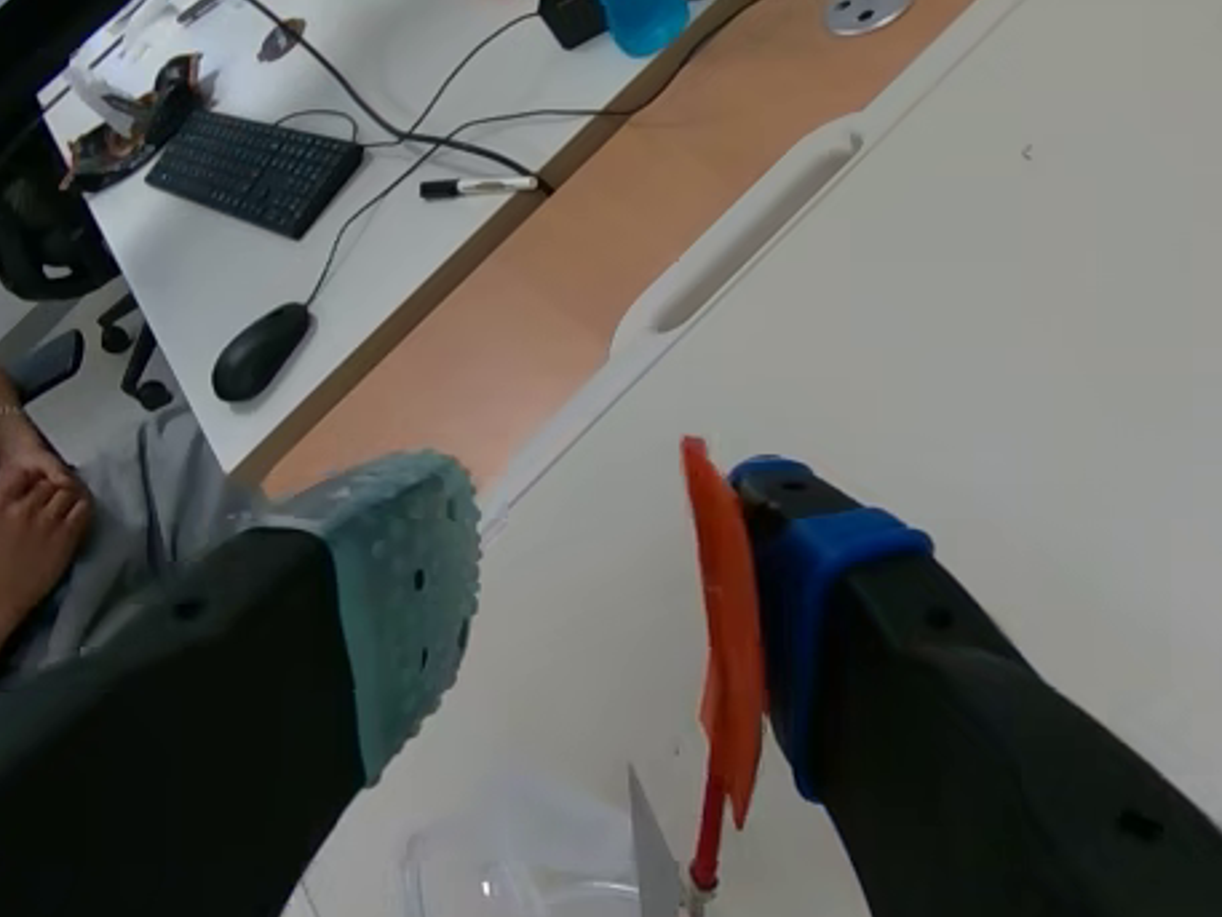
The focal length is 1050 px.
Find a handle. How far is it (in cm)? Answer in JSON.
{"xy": [824, 153], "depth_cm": 39.1}
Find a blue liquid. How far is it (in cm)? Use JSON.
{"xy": [645, 6], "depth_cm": 86.0}
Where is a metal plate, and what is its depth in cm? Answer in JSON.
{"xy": [867, 6], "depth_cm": 78.7}
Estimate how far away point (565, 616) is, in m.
0.328
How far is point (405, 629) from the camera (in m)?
0.104
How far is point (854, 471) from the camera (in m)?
0.311
